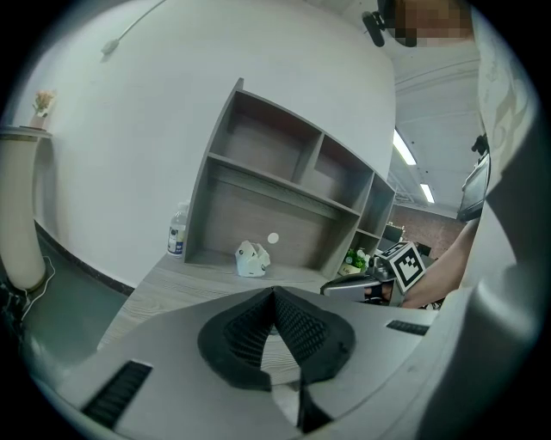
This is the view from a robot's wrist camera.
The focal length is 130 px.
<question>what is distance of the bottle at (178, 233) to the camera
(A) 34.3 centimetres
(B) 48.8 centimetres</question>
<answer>(A) 34.3 centimetres</answer>
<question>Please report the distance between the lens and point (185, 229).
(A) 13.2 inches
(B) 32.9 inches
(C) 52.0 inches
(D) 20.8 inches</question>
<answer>(A) 13.2 inches</answer>
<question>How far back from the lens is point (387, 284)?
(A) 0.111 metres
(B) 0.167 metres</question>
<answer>(B) 0.167 metres</answer>
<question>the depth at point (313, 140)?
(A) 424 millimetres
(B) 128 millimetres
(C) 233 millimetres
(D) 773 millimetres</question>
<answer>(A) 424 millimetres</answer>
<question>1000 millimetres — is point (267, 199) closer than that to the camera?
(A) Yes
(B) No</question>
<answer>(A) Yes</answer>
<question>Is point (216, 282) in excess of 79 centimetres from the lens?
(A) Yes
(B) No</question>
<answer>(B) No</answer>
